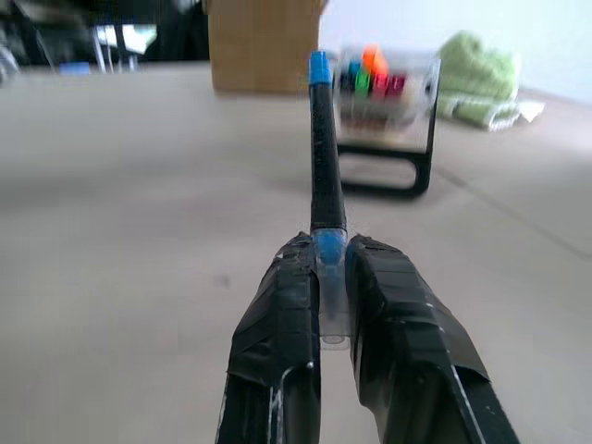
camera range to point 267,301 = 68 mm.
farther from lens, the pen holder at 383,102 or point 259,307 = The pen holder at 383,102.
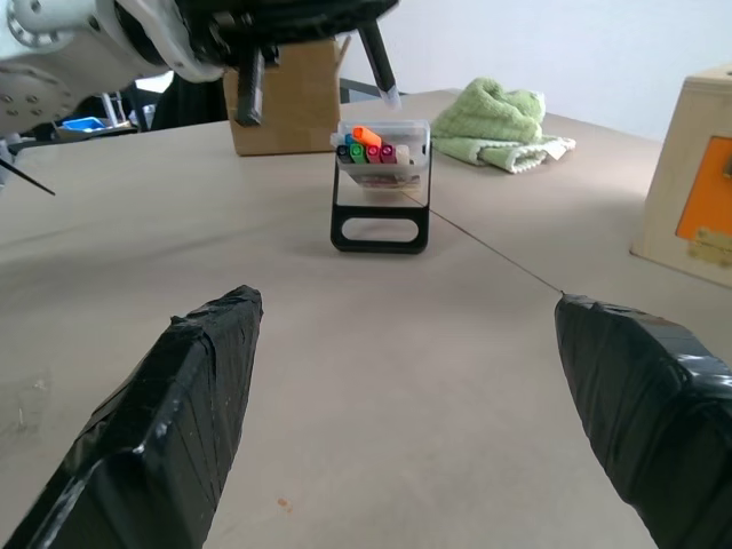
camera range to the pen holder at 383,184 = 383 mm.
farther from lens, point 501,121 or the orange-capped pen at 366,136 = Point 501,121.
